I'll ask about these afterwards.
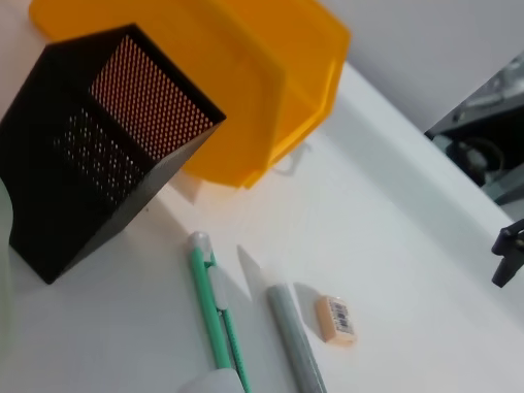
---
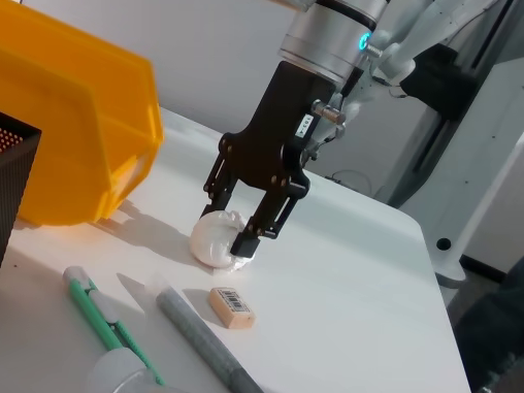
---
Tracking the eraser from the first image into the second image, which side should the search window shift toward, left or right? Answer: left
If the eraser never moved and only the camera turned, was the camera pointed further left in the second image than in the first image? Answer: no
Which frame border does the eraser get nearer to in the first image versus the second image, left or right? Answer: right
